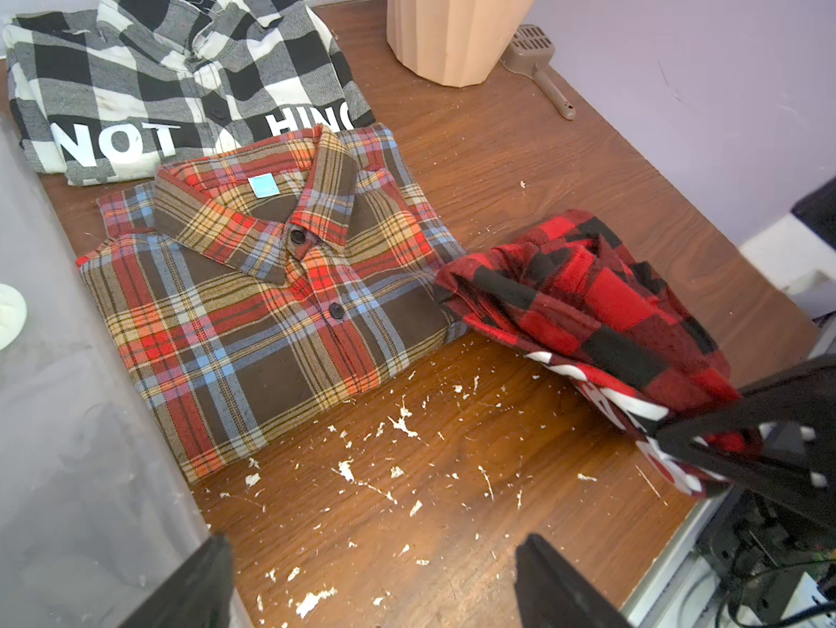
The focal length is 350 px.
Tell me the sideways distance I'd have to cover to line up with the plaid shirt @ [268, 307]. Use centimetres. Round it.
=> 8 cm to the left
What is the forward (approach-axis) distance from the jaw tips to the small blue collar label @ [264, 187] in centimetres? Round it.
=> 26 cm
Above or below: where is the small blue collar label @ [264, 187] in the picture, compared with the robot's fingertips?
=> above
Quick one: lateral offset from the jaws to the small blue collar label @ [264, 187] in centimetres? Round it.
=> 9 cm to the left
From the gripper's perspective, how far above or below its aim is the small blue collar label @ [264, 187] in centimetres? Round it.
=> 6 cm up
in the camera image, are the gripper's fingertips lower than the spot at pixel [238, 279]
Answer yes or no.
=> yes
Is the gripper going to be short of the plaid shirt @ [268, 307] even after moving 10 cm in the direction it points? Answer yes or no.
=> yes
